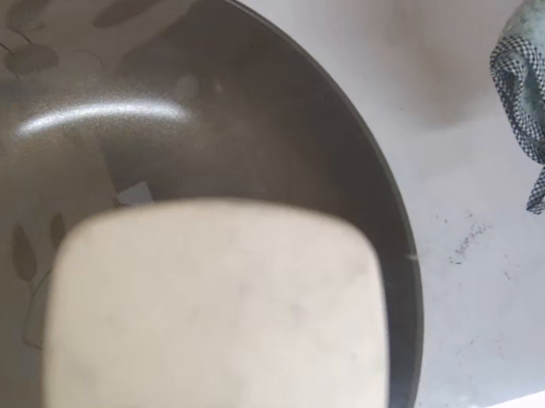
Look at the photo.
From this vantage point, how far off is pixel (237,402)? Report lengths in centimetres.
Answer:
Around 6.7 centimetres
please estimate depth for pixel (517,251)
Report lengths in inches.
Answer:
Around 19.4 inches
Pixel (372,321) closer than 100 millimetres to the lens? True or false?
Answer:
True
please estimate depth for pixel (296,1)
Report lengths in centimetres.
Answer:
Around 47.9 centimetres
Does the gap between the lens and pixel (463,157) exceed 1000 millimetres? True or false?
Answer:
False
